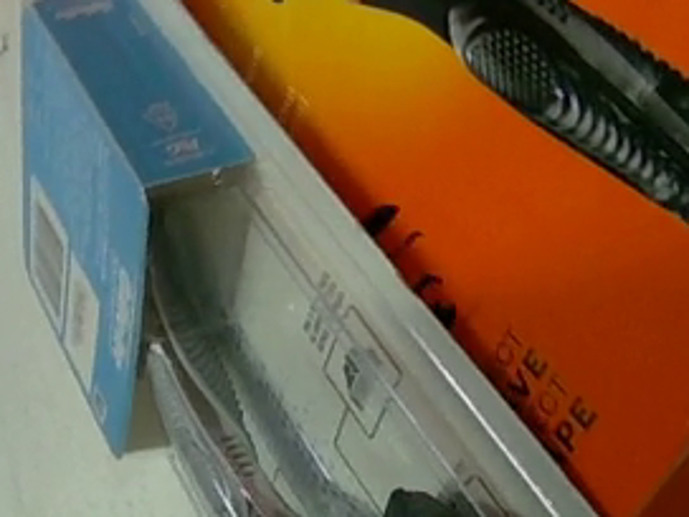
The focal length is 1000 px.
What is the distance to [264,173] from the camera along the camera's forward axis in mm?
172

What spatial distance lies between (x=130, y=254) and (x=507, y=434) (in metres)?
0.080

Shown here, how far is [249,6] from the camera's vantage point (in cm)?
18.9

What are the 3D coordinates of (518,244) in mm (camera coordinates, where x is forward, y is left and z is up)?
(138, -22, 2)

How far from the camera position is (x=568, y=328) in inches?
5.17

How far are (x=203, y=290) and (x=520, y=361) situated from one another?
0.243 feet

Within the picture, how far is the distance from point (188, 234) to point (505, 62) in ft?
0.240

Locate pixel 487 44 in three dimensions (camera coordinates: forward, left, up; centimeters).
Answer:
(14.3, -1.8, 2.8)

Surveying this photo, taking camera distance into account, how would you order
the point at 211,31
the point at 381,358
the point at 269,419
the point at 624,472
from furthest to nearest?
the point at 211,31 → the point at 269,419 → the point at 381,358 → the point at 624,472

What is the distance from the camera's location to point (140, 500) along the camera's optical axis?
0.943 feet

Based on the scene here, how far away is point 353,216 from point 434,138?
0.055ft

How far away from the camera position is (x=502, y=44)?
0.461ft

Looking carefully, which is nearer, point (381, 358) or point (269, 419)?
point (381, 358)

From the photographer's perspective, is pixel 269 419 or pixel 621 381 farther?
pixel 269 419

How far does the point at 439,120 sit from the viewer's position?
0.150 metres

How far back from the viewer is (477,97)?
144 millimetres

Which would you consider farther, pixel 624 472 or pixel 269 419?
pixel 269 419

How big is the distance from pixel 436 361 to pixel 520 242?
0.065 feet

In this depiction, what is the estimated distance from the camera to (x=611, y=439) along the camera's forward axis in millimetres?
126

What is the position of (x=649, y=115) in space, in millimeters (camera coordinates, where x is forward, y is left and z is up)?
(123, -34, 16)

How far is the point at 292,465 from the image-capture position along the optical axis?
6.86 inches

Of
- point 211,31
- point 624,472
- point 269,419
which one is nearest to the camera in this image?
point 624,472

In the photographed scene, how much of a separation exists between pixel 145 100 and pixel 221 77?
0.050 feet
